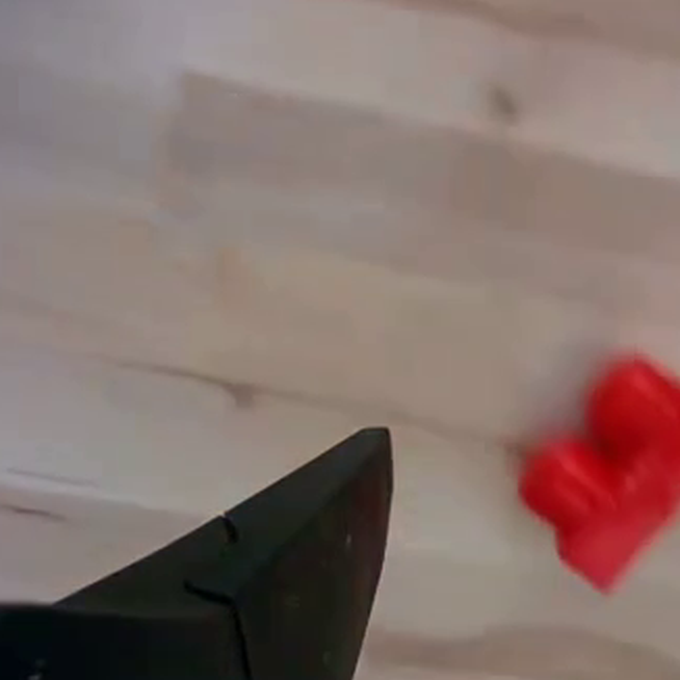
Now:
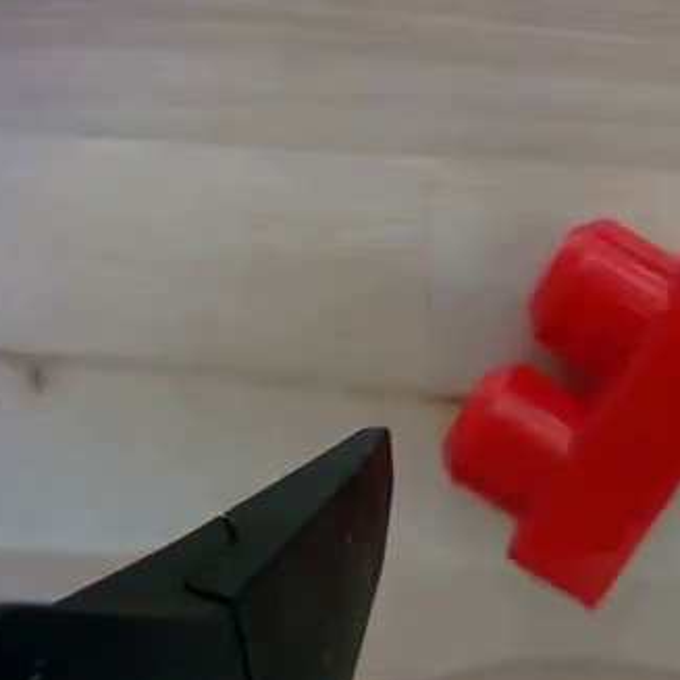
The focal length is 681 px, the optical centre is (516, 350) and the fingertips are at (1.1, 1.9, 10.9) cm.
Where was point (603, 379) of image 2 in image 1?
[629, 455]
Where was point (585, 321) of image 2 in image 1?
[624, 419]
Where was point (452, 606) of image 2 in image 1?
[508, 586]
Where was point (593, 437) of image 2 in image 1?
[620, 489]
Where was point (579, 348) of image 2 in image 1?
[616, 434]
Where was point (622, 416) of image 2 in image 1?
[641, 479]
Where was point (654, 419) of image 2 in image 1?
[660, 482]
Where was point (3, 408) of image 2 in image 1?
[217, 418]
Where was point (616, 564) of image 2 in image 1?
[626, 568]
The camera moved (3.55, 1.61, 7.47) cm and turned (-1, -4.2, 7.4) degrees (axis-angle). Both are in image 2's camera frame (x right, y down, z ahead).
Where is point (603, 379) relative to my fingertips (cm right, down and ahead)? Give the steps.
In image 1: (629, 455)
Lens distortion: small
Corrected for the turn = (629, 455) rotated by (1, 4.2, -7.4) degrees = (693, 426)
Disparity in x = 693 - 603 = 90 px
Pixels from centre = 693 - 516 = 177 px
Depth = (focal length * move right - pixels from centre * move ahead) / disparity = (681 * 3.55 - 177 * 7.47) / 90 = (2417.55 - 1322.19) / 90 = 1095.36 / 90 = 12.2 cm
Right of the camera = (x - centre x) * depth / focal length = (603 - 516) * 12.2 / 681 = 1.6 cm
Down from the camera = (y - centre y) * depth / focal length = (379 - 350) * 12.2 / 681 = 0.5 cm
From the fingertips = (right, down, depth) - fingertips = (1.6, 0.5, 12.2) - (1.1, 1.9, 10.9) = (0.5, -1.4, 1.3) cm
Would the fingertips close on that exact spot? no
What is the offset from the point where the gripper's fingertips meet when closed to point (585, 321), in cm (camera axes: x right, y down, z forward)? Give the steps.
In image 1: (624, 419)
Lens distortion: small
Corrected for the turn = (624, 419) rotated by (1, 4.2, -7.4) degrees = (683, 390)
Disparity in x = 683 - 585 = 98 px
Pixels from centre = 683 - 516 = 167 px
Depth = (focal length * move right - pixels from centre * move ahead) / disparity = (681 * 3.55 - 167 * 7.47) / 98 = (2417.55 - 1247.49) / 98 = 1170.06 / 98 = 11.9 cm
Right of the camera = (x - centre x) * depth / focal length = (585 - 516) * 11.9 / 681 = 1.2 cm
Down from the camera = (y - centre y) * depth / focal length = (321 - 350) * 11.9 / 681 = -0.5 cm
From the fingertips = (right, down, depth) - fingertips = (1.2, -0.5, 11.9) - (1.1, 1.9, 10.9) = (0.1, -2.4, 1.0) cm
Would the fingertips close on that exact spot? no
